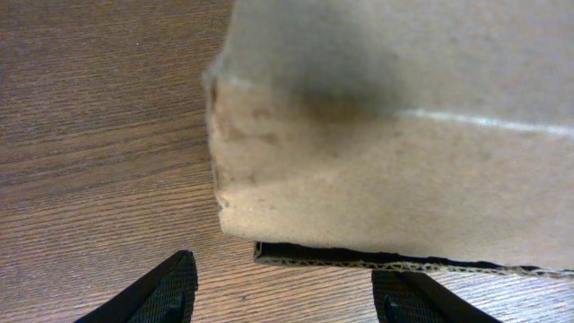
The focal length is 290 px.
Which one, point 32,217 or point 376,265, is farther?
point 32,217

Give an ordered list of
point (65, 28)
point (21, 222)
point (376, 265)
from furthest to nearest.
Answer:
point (65, 28) → point (21, 222) → point (376, 265)

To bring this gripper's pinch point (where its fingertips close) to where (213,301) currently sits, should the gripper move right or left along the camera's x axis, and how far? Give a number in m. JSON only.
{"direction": "left", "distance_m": 0.037}

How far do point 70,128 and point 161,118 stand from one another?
48mm

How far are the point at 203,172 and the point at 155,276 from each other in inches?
3.55

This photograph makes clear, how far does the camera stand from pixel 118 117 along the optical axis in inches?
6.31

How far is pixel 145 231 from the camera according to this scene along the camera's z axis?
0.150 metres

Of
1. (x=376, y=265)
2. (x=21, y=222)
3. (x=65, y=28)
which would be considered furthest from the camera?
(x=65, y=28)

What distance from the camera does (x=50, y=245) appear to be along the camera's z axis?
144mm

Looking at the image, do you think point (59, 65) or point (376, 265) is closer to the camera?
point (376, 265)

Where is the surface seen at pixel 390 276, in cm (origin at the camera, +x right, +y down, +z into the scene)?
(2.9, 3.2, 8.1)

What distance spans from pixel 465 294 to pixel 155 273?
6.41 inches

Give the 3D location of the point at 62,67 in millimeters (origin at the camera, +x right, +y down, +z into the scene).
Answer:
(-128, -53, 163)

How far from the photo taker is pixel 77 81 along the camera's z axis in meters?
0.162

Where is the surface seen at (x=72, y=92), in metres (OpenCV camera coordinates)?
(-0.120, -0.039, 0.161)

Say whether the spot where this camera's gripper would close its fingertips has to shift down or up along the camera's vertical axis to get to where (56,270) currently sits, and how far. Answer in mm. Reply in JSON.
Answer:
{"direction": "down", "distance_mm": 20}

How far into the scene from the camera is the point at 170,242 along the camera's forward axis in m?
0.150

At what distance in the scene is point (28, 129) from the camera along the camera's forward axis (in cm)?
15.4

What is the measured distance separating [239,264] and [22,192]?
11.7 cm

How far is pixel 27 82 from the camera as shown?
16.0cm

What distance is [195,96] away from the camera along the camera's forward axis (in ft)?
0.549

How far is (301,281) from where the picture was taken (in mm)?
152

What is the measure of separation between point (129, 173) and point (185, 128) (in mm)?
38

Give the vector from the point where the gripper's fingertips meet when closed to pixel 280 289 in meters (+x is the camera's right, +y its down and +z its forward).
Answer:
(-0.003, 0.032, 0.055)

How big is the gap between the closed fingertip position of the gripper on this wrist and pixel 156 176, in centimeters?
9.6
